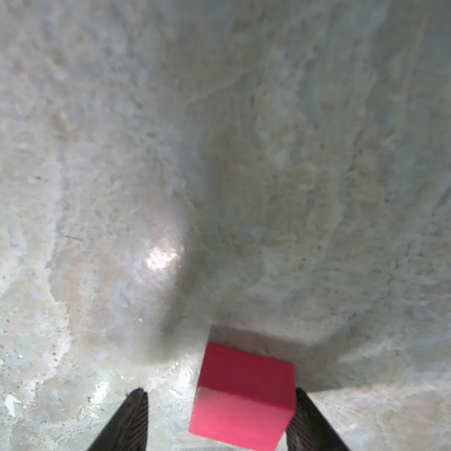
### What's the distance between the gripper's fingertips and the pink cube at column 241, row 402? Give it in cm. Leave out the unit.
1.3

